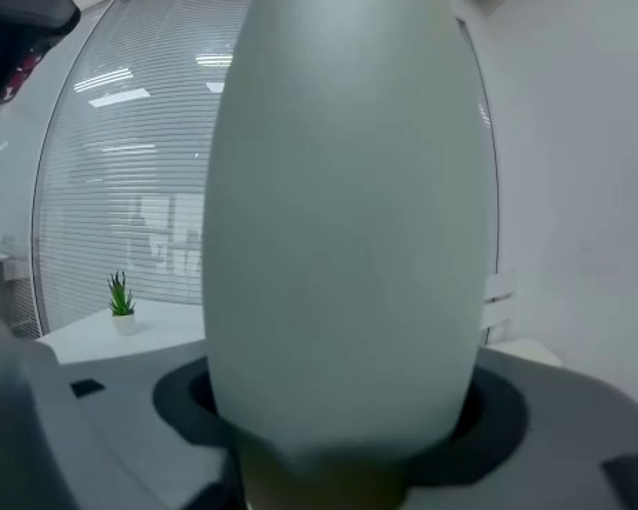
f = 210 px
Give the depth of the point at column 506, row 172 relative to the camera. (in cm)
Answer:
The camera is 84.1 cm from the point at column 506, row 172.
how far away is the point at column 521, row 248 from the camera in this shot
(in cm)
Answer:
About 88.1 cm from the camera.
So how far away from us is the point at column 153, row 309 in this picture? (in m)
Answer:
Its depth is about 0.672 m.
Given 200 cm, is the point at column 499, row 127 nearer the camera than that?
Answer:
yes
